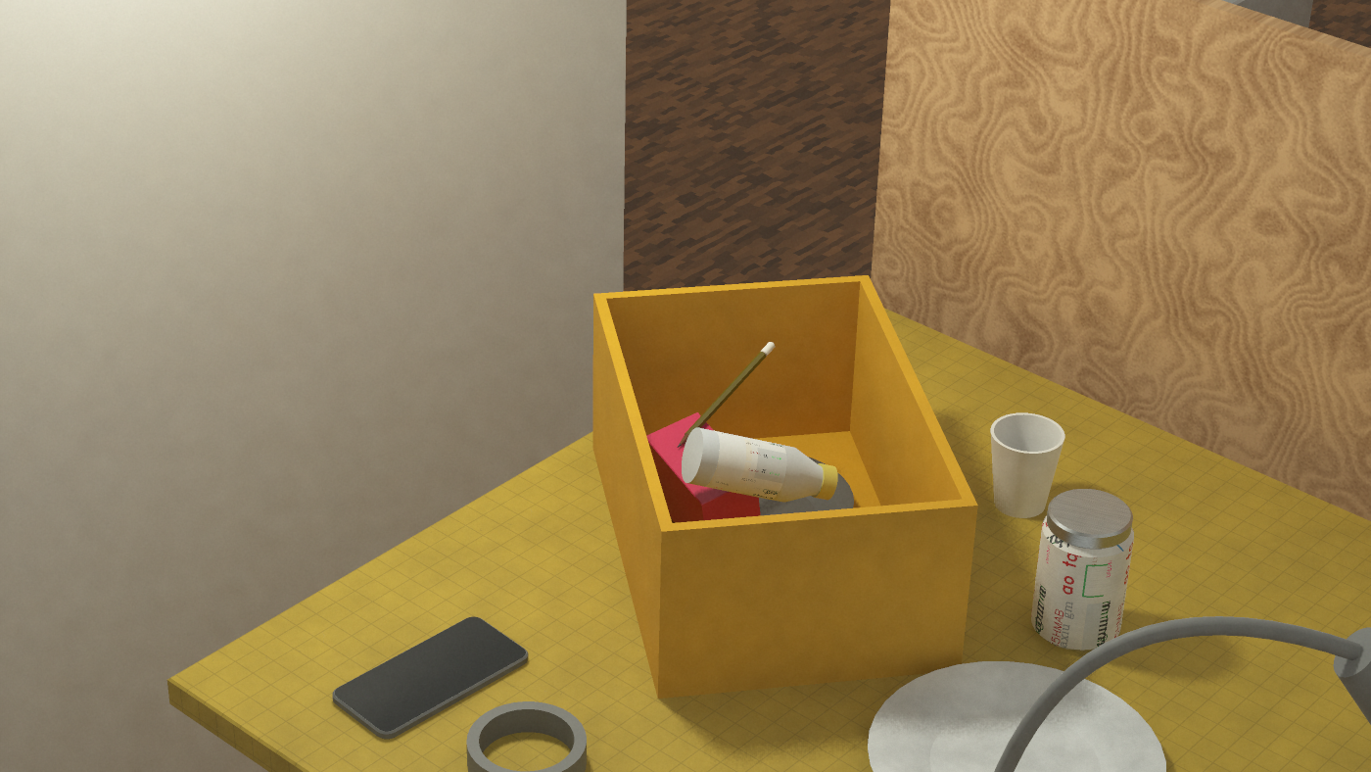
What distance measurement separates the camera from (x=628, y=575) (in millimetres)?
2201

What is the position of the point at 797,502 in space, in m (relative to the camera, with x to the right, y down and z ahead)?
(0.104, 0.107, 2.307)

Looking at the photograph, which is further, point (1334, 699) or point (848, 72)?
point (848, 72)

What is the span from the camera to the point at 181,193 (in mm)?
2328

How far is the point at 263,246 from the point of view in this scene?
95.91 inches

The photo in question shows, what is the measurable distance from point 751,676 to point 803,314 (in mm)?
407

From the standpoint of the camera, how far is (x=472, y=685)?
6.788 feet

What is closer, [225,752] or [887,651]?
[887,651]

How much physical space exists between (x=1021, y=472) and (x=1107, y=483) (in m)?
0.127

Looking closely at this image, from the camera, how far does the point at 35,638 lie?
2.397 metres

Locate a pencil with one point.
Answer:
(730, 390)

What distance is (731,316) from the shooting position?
2.325 metres

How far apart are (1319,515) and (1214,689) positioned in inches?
11.62

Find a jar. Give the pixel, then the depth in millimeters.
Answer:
(1082, 569), 2088 millimeters

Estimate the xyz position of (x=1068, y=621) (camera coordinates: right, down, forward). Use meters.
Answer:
(0.325, 0.200, 2.119)

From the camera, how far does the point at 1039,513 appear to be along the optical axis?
2.311 meters

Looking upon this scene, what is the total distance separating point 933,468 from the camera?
2113 millimetres

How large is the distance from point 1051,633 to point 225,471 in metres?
0.872

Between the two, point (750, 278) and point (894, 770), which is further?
point (750, 278)
